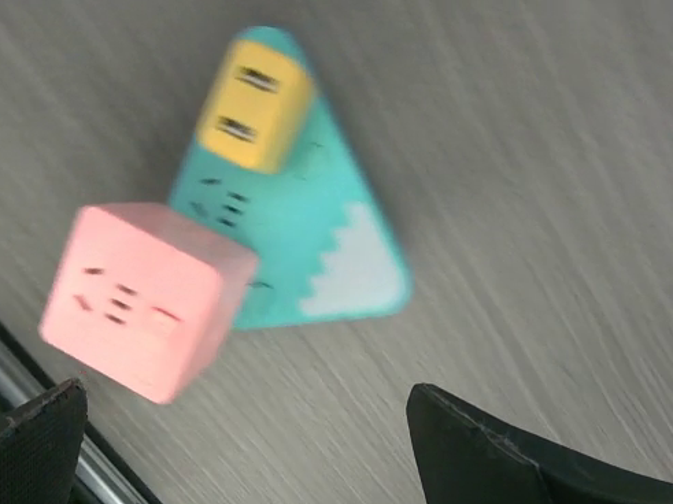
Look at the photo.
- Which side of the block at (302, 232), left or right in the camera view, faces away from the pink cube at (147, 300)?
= right
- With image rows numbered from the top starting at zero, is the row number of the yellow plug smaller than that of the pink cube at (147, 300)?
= yes
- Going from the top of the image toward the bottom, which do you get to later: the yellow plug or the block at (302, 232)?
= the block
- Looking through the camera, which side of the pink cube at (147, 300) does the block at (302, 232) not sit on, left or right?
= left
